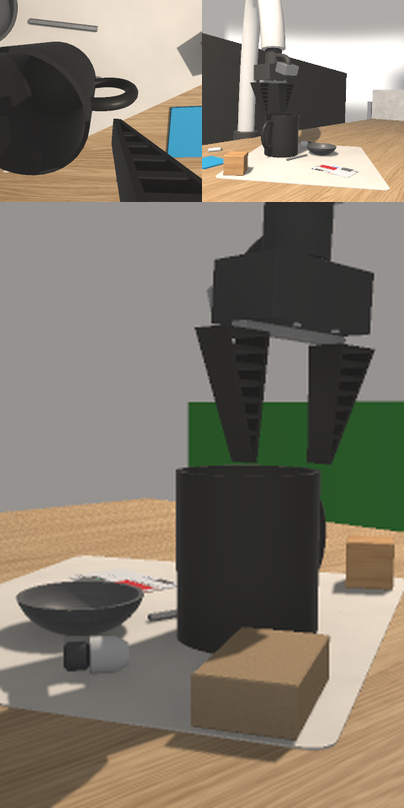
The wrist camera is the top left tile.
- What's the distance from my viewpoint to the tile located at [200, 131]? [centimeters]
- 22.3 cm from the camera.
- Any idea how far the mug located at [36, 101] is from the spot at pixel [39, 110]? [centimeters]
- approx 1.2 cm
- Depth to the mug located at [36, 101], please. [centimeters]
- I'd estimate 21.0 cm.
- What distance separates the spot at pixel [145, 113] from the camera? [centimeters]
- Approximately 21.9 cm.
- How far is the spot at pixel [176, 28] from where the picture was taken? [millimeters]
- Somewhere near 185 mm.
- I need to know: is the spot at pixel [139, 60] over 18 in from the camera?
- No.
